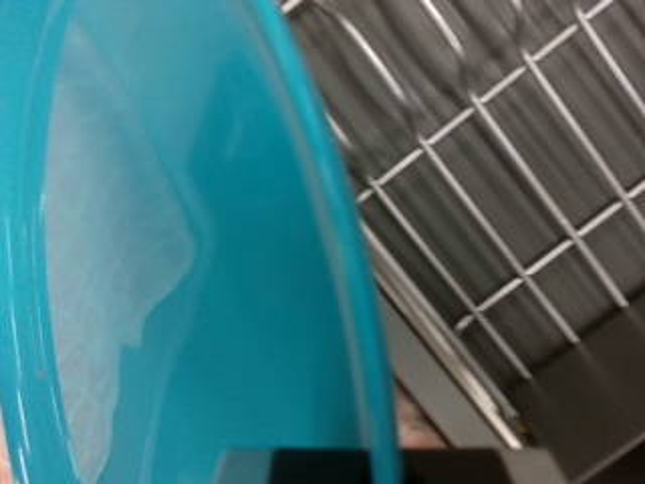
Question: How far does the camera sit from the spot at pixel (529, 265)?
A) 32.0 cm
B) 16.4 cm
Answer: A

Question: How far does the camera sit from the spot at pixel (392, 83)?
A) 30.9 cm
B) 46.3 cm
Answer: A

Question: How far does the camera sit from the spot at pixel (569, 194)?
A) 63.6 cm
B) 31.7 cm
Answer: B

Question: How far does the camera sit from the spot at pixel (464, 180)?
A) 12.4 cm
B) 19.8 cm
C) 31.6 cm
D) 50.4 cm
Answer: C

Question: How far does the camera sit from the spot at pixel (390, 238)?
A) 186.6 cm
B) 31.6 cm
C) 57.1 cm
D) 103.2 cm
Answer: B

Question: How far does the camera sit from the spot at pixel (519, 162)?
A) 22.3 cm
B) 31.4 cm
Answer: B

